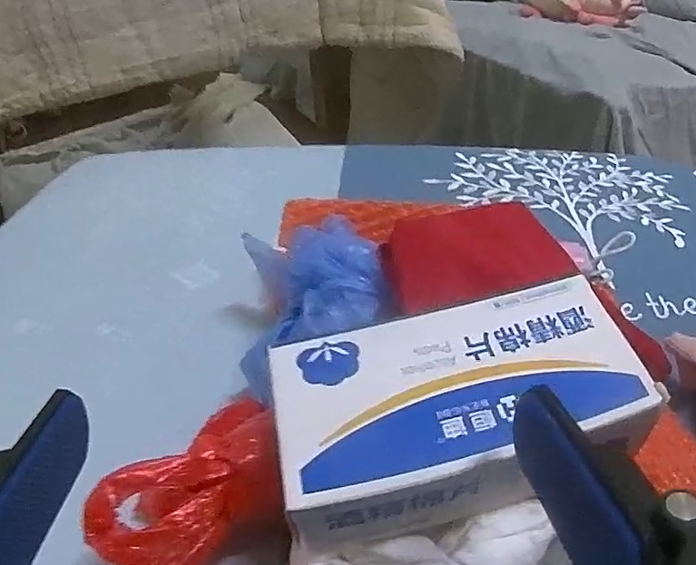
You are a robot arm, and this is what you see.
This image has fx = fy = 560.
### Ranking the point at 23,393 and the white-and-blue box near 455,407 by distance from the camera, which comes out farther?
The point at 23,393 is more distant.

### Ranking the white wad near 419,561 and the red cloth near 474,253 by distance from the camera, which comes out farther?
The red cloth is more distant.

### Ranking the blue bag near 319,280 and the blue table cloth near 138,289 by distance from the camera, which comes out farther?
The blue table cloth is more distant.

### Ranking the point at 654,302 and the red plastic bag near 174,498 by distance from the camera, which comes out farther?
The point at 654,302 is more distant.

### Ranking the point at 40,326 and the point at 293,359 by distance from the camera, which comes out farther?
The point at 40,326 is more distant.

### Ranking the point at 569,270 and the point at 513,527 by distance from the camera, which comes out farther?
The point at 569,270 is more distant.

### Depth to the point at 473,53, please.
It's roughly 104.3 cm from the lens.

